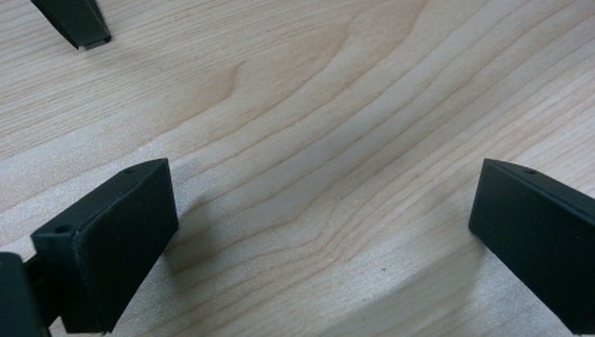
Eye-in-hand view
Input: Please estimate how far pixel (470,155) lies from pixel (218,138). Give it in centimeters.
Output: approx. 12.0 cm
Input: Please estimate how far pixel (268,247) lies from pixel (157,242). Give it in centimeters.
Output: approx. 5.3 cm
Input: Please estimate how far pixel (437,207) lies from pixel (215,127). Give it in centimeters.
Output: approx. 10.9 cm
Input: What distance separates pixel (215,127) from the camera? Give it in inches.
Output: approx. 5.8 in
